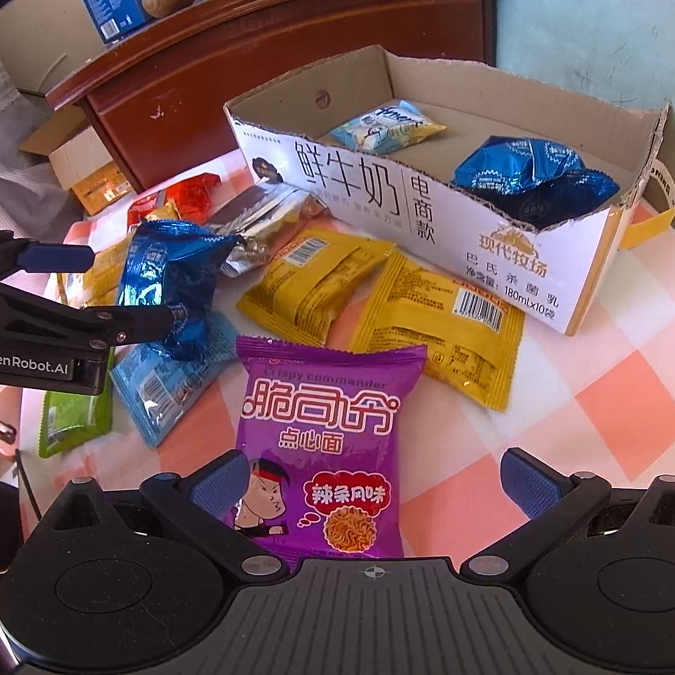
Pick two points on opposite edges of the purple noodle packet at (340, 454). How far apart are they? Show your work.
Actual size ≈ 7.1 cm
Edges: (236, 448), (398, 458)
Apparent size = √((398 - 236)² + (458 - 448)²) = 162 px
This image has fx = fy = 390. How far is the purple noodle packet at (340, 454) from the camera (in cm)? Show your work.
Depth = focal length × actual size / apparent size = 390 × 7.1 / 162 = 17.1 cm
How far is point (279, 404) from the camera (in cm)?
16.5
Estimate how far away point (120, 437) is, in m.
0.207
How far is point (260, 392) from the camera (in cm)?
16.7
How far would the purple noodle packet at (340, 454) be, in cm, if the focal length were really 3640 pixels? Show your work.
Depth = focal length × actual size / apparent size = 3640 × 7.1 / 162 = 159.5 cm
